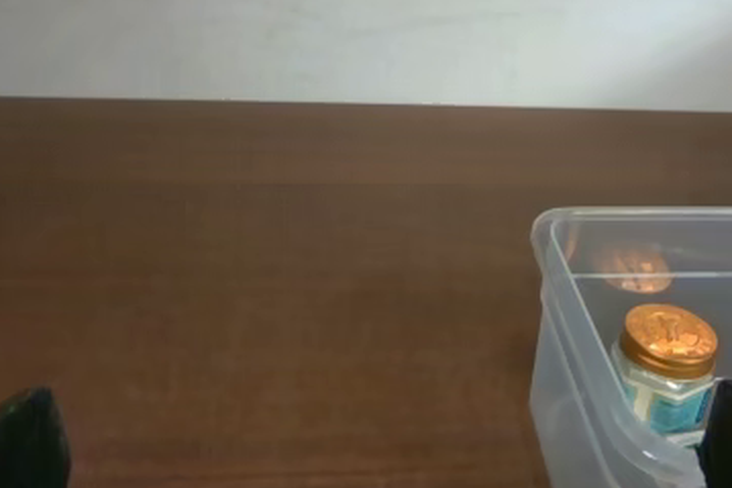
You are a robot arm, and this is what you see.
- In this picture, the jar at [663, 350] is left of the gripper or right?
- right
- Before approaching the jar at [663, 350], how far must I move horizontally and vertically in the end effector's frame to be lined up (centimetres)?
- right 11.1 centimeters / down 10.6 centimeters
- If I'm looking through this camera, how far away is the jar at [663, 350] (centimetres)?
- 26.9 centimeters
